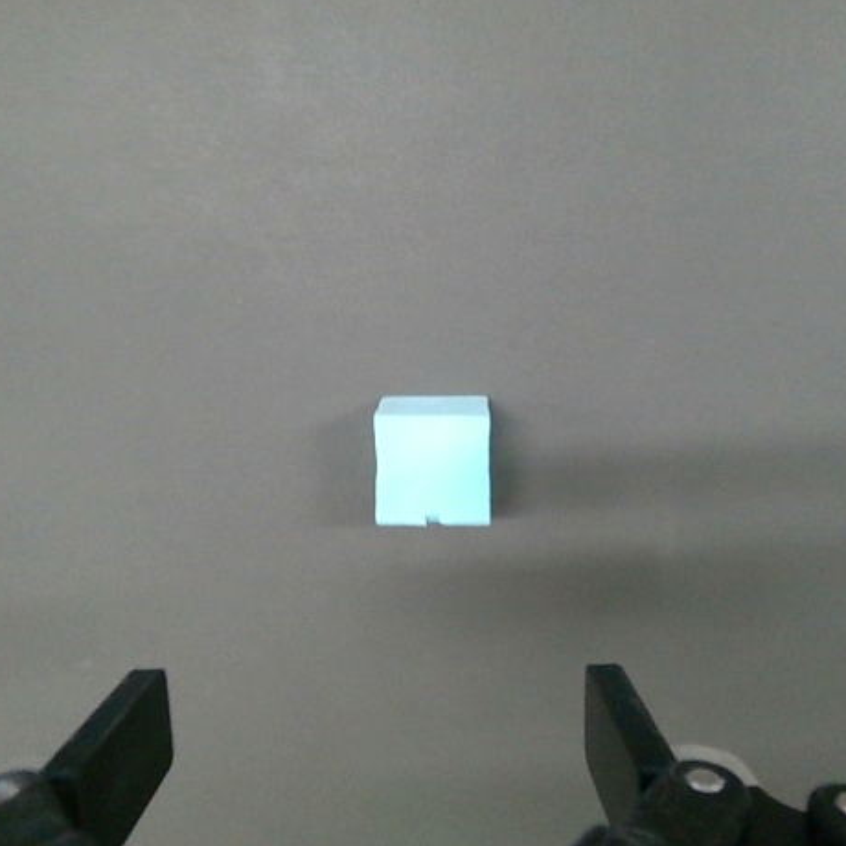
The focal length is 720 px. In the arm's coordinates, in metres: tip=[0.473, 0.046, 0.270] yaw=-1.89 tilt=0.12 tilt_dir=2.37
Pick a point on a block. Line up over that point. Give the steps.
Block: at (429, 436)
Spot straight below the gripper: (424, 492)
Error right in the image ≈ 0.004 m
Error up in the image ≈ 0.028 m
Image right, in the arm's axes = (cos(yaw), sin(yaw)) = (cos(-1.89), sin(-1.89)) = (-0.314, -0.949)
Image up, in the arm's axes = (-sin(yaw), cos(yaw)) = (0.949, -0.314)
Move = error right * image right + error up * image up = 0.004 * (-0.314, -0.949) + 0.028 * (0.949, -0.314) = (0.025, -0.013) m
Goal = tip + move = (0.473, 0.046) + (0.025, -0.013) = (0.498, 0.033) m
Distance to move = sqrt(0.025^2 + (-0.013)^2) = 0.028 m
Lined up to begin with (within 0.02 m)? 0.028 >= 0.02, so no
